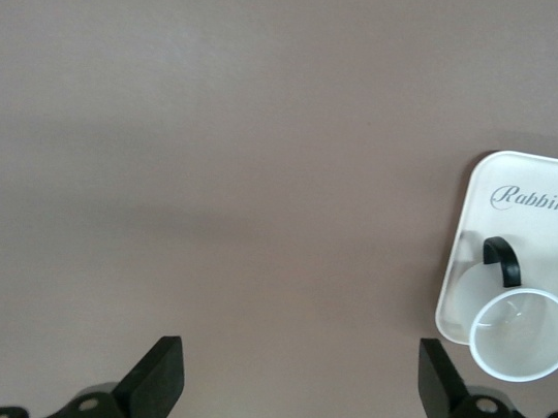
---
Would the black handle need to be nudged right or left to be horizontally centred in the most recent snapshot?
left
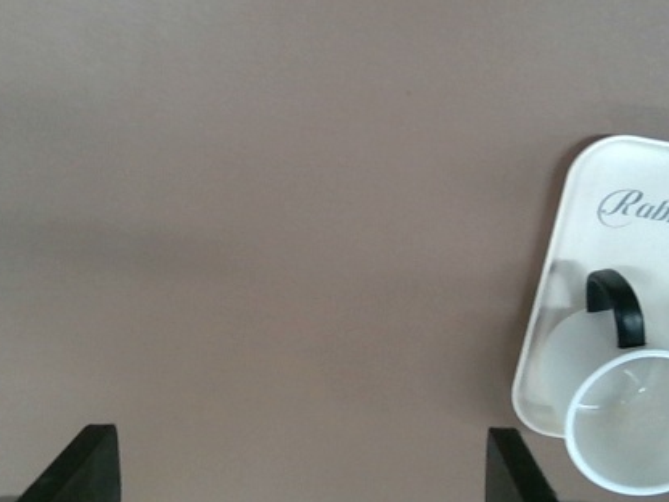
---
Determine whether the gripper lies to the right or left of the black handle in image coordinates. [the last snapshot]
left
